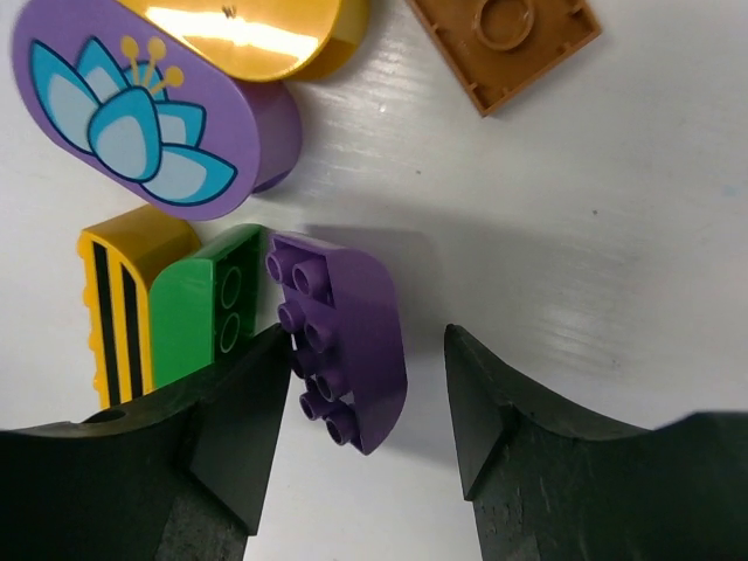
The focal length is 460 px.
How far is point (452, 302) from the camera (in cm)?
14.7
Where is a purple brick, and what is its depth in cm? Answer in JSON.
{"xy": [339, 310], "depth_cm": 11.8}
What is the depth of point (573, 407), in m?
0.082
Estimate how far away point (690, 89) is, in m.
0.114
